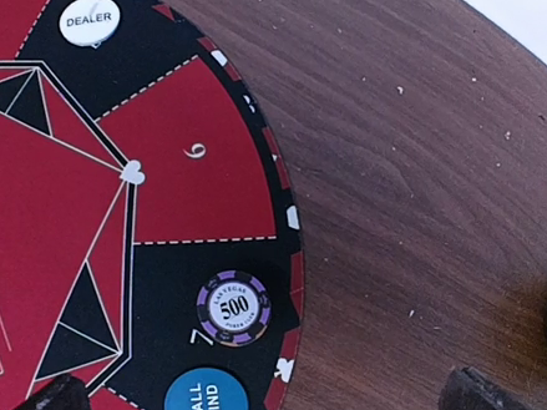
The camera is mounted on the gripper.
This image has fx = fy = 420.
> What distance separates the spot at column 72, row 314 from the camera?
About 22.7cm.
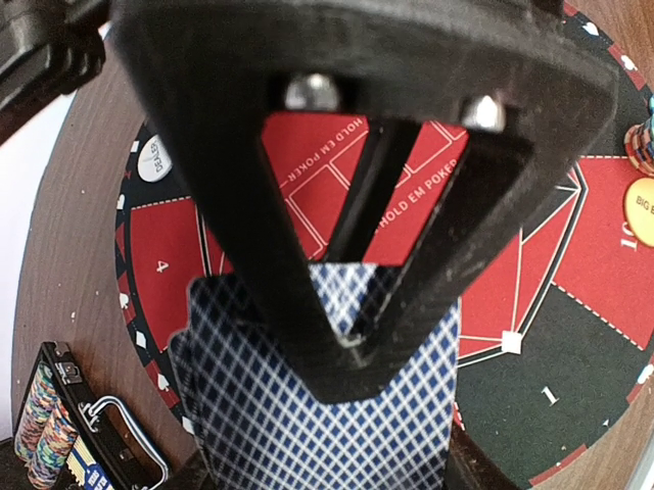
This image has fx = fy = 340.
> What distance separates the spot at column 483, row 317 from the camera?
About 19.4cm.
